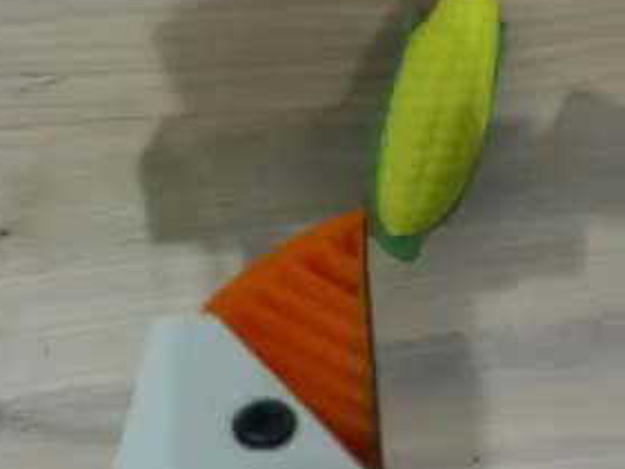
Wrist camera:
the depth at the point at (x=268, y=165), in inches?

approx. 9.4 inches

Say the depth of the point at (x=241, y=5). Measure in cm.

approx. 22.6 centimetres

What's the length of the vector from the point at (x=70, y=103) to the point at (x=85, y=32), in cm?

approx. 2.0 centimetres

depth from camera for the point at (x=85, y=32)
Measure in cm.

approx. 22.2 centimetres

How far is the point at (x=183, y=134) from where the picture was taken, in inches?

approx. 9.2 inches

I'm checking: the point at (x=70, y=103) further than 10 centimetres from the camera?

yep

